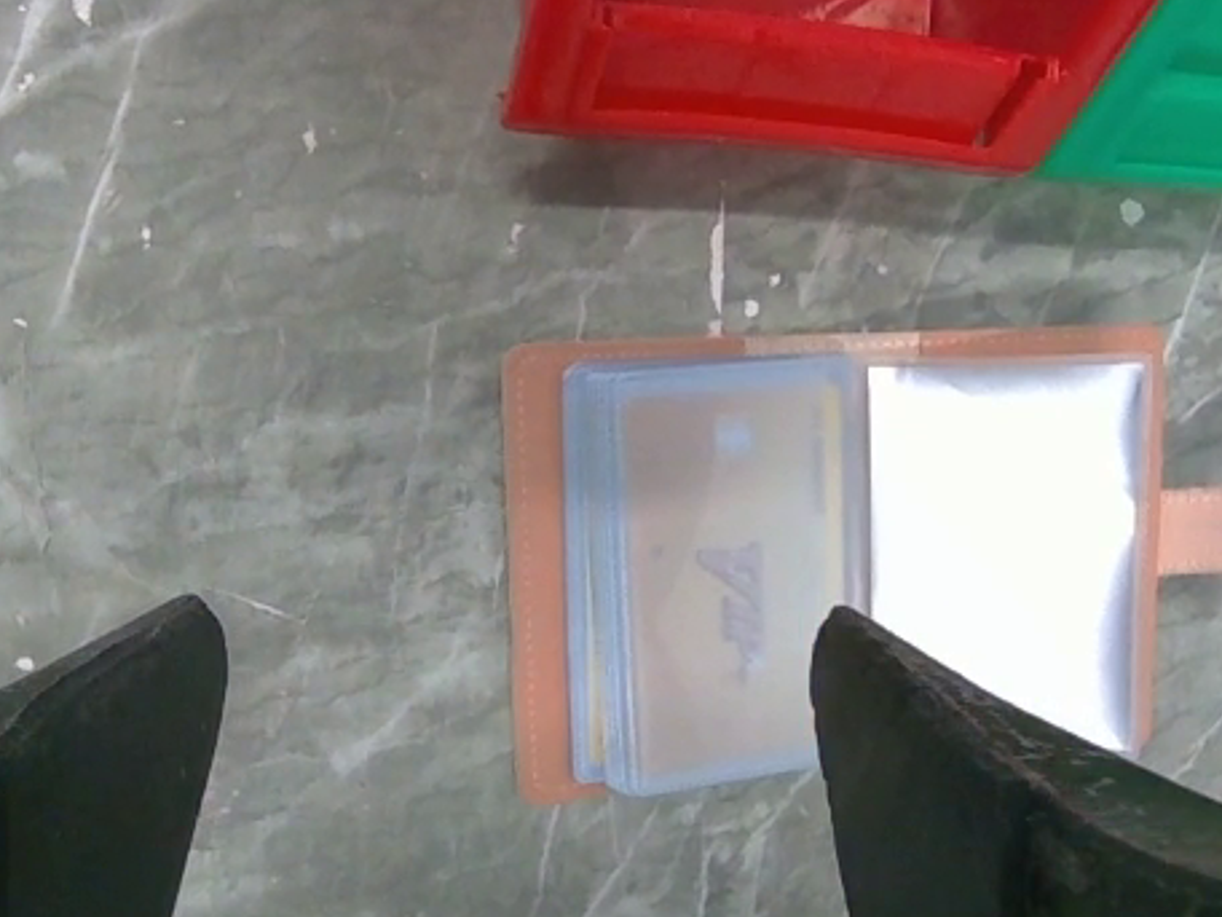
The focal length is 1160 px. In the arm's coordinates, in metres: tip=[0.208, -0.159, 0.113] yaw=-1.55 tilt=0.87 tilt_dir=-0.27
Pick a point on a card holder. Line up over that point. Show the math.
Card holder: pixel (1000, 524)
Where the gripper would land: (374, 536)
Offset right in the image ≈ 0.143 m
Offset up in the image ≈ 0.002 m
Image right, in the arm's axes = (cos(yaw), sin(yaw)) = (cos(-1.55), sin(-1.55)) = (0.021, -1.000)
Image up, in the arm's axes = (-sin(yaw), cos(yaw)) = (1.000, 0.021)
Move = offset right · image right + offset up · image up = 0.143 · (0.021, -1.000) + 0.002 · (1.000, 0.021) = (0.005, -0.143) m
Goal = tip + move = (0.208, -0.159) + (0.005, -0.143) = (0.213, -0.302) m
Distance to move = √(0.005² + (-0.143)²) = 0.143 m
Lined up before moving (within 0.02 m)? 0.143 ≥ 0.02, so no
